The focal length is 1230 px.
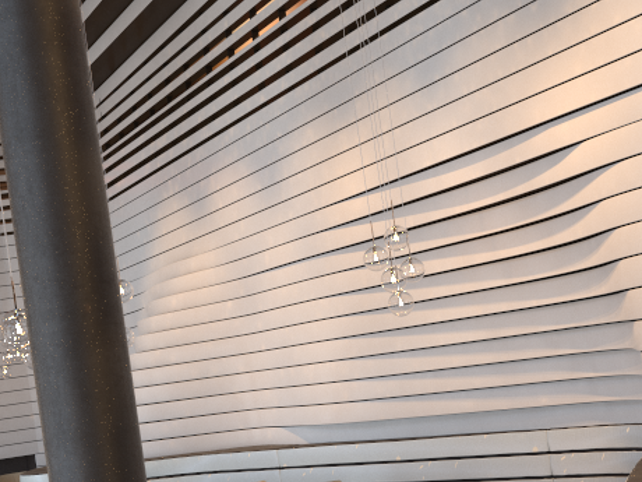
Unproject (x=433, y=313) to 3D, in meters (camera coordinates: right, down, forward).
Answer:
(0.86, 0.56, 9.36)

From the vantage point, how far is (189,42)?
42.2 feet

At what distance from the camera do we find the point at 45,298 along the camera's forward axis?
4668 millimetres

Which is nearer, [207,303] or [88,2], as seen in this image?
[207,303]

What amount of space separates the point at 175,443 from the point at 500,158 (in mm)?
5369

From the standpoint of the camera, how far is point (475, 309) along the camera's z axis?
29.6ft

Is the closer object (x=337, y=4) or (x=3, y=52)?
(x=3, y=52)

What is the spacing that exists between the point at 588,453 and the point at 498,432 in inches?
31.0

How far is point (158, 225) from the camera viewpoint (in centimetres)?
1374

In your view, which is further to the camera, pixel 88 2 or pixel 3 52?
pixel 88 2

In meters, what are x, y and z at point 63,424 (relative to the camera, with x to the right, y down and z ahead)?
(-0.98, 0.69, 4.62)

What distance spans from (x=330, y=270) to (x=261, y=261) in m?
1.24

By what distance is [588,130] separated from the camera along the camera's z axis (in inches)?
285

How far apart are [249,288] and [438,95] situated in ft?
12.3

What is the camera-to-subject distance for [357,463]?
10302mm

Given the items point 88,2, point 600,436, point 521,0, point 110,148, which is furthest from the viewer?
point 110,148

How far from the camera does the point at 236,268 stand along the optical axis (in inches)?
467

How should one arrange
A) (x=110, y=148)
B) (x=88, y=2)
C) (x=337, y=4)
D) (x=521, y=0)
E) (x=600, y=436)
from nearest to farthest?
1. (x=521, y=0)
2. (x=600, y=436)
3. (x=337, y=4)
4. (x=88, y=2)
5. (x=110, y=148)

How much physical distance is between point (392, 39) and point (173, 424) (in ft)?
16.0

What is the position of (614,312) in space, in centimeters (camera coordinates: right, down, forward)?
(184, 45, 769)

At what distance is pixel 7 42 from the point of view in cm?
477

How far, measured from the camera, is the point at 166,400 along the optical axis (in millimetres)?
12238

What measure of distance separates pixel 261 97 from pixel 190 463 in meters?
3.49
